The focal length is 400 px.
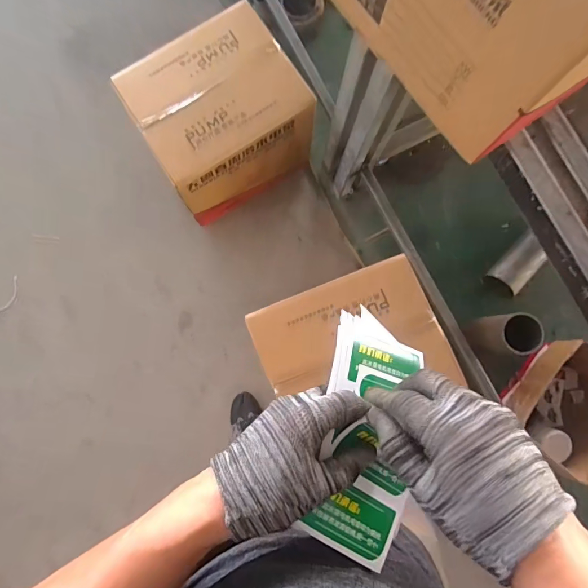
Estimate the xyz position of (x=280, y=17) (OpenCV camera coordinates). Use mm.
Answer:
(-44, -860, 1275)

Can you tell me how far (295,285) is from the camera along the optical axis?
1.393m

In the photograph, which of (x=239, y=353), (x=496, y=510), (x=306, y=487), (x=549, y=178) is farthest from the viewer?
(x=239, y=353)

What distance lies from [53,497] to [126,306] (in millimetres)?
642

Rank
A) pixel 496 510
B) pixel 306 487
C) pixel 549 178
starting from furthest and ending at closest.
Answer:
1. pixel 549 178
2. pixel 306 487
3. pixel 496 510

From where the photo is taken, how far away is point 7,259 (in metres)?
1.362

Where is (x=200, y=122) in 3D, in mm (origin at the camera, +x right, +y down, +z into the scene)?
(-246, -452, 1065)

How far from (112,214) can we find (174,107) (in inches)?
21.53

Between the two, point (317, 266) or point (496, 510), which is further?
point (317, 266)

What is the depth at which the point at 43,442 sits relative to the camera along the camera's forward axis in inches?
50.70

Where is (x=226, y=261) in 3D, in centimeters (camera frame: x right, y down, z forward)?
(-22.5, -10.6, 133.1)

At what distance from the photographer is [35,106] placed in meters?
1.471

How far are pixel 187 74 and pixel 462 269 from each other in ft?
3.456

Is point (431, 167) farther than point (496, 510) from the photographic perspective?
Yes

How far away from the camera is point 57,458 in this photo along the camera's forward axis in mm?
1270

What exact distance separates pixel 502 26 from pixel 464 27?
0.162 ft

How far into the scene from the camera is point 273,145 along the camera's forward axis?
45.28 inches

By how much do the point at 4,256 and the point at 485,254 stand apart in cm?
164.1

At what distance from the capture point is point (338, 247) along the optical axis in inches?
54.79

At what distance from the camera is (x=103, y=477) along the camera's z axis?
123.3 cm

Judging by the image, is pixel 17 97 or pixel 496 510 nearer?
pixel 496 510

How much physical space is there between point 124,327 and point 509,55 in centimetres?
127.6

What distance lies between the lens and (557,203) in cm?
62.6
